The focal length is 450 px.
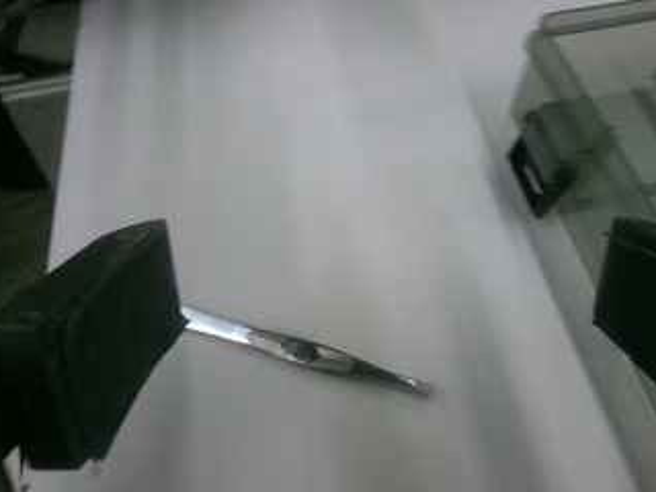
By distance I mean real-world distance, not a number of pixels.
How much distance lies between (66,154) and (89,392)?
14.2cm

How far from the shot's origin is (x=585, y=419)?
122 millimetres

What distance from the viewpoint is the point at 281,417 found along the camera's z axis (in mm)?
129

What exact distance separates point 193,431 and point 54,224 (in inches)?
3.60

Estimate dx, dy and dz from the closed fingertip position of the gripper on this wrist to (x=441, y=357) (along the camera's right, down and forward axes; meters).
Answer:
(0.019, 0.027, 0.021)

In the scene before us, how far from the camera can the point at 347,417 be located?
127 millimetres

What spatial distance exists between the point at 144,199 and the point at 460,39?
0.147 m

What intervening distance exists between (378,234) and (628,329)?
8.8 centimetres

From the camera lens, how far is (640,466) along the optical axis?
11.5cm

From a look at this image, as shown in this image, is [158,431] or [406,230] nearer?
[158,431]

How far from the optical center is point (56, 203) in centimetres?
16.7

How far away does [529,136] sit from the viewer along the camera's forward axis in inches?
5.45

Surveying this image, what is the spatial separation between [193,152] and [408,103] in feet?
0.285

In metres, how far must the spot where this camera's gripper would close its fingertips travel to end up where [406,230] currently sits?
0.044

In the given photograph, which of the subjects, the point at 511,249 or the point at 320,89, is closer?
the point at 511,249

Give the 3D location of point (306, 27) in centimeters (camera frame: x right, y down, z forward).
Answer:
(-0.9, -9.9, 20.2)

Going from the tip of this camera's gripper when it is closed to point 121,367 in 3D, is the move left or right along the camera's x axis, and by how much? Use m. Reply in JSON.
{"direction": "left", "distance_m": 0.049}

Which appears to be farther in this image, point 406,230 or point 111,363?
point 406,230

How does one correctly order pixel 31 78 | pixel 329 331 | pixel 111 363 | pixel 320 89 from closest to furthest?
pixel 111 363
pixel 329 331
pixel 320 89
pixel 31 78

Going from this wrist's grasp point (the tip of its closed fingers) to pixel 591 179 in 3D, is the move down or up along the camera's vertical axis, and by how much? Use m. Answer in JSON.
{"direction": "up", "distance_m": 0.026}

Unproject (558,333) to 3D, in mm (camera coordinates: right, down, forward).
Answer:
(71, 27, 133)

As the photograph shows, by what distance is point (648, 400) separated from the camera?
0.122 metres

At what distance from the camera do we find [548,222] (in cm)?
15.0

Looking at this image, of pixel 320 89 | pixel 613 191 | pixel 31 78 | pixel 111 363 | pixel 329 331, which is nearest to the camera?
pixel 111 363

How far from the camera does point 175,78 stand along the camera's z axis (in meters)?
0.193

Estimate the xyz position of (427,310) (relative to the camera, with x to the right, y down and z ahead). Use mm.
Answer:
(32, 20, 140)
